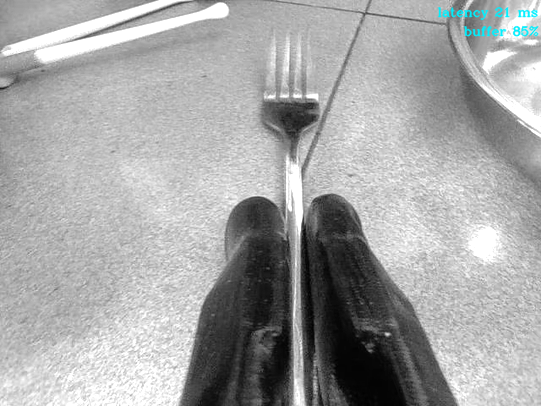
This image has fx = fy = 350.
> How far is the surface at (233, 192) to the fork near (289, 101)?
roughly 53 mm
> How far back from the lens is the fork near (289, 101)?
roughly 149 mm
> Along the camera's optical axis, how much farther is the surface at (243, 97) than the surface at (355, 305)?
roughly 94 mm
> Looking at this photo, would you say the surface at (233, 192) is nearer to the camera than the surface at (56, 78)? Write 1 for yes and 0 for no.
1
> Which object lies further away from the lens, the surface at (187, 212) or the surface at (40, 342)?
the surface at (187, 212)
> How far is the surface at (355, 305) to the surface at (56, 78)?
roughly 180 mm
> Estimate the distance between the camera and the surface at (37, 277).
roughly 107 mm
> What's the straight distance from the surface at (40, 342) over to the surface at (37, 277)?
roughly 21 mm
